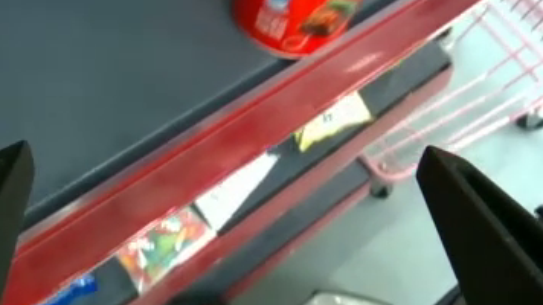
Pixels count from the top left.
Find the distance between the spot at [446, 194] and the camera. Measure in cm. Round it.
Around 12 centimeters.

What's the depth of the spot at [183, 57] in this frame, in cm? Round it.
Around 27 centimeters.

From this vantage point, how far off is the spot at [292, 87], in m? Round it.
Around 0.29 meters.

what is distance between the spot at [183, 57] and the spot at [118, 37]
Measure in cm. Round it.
Around 4 centimeters.

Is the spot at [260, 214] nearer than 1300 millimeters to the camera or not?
Yes.

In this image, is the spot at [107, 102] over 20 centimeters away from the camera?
Yes.

